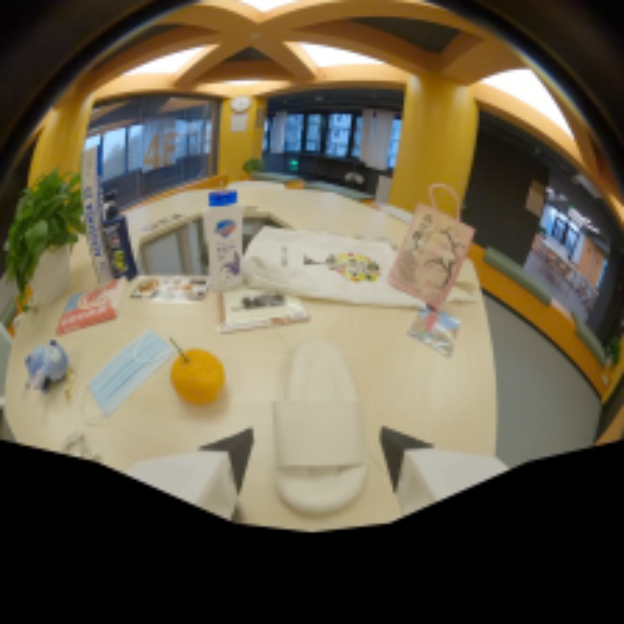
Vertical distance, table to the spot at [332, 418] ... 44 mm
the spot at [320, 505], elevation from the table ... 23 mm
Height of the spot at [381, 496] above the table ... 0 mm
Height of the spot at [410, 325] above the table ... 0 mm
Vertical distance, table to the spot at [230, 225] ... 140 mm
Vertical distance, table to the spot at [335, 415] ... 44 mm
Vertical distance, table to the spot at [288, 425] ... 46 mm
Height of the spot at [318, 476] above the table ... 23 mm
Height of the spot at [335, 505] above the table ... 21 mm
